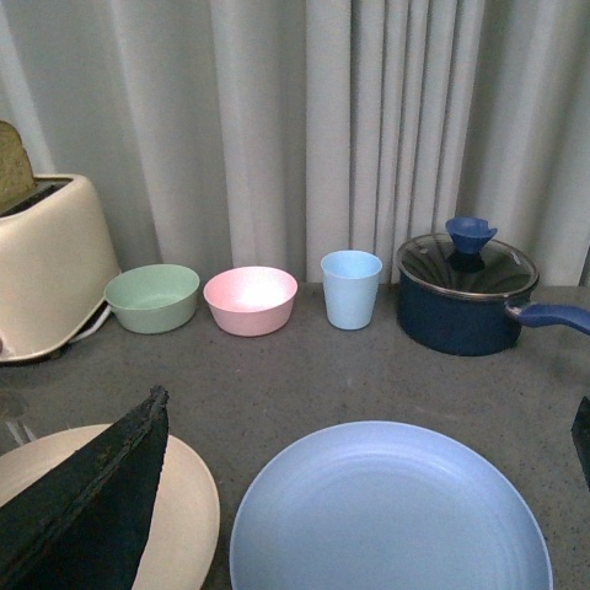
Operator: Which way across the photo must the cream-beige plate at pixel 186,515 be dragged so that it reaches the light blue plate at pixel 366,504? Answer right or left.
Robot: Right.
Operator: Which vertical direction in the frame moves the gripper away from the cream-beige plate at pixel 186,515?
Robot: Up.
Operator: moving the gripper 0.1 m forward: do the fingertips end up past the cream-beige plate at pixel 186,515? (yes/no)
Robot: No.
